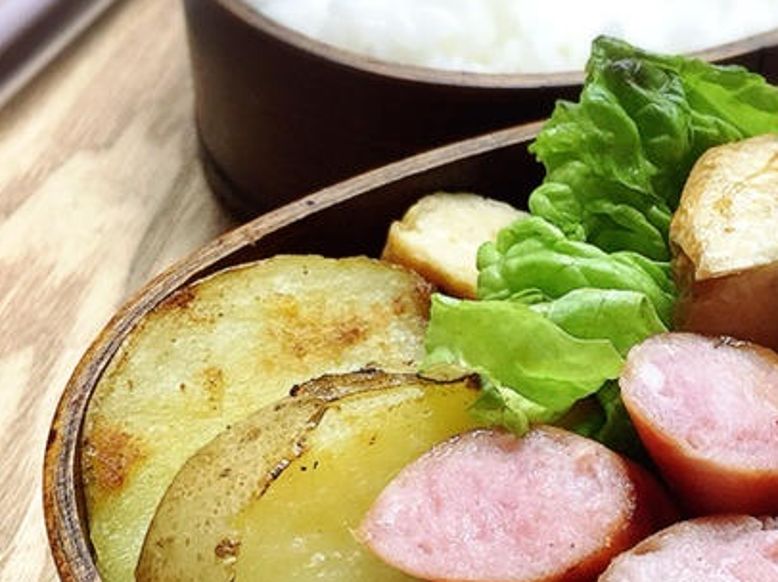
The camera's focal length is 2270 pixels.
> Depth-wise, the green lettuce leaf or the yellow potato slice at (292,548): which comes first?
the yellow potato slice
